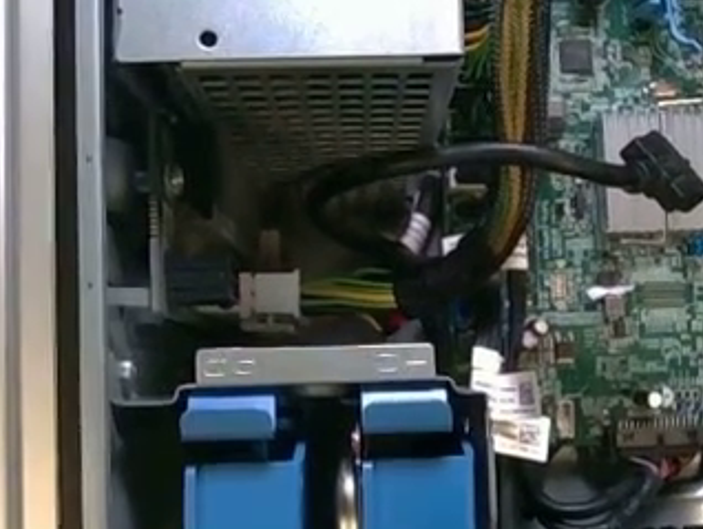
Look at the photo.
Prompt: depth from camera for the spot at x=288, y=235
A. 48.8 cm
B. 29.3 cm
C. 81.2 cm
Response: B.

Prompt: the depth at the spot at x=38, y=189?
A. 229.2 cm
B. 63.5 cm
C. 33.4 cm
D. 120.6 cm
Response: C.

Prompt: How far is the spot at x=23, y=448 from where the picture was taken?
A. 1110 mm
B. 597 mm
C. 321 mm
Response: C.

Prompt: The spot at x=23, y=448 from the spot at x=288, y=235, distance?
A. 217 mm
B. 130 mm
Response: B.

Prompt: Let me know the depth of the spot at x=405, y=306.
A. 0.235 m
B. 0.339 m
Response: A.

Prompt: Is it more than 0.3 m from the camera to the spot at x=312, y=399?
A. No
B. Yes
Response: A.

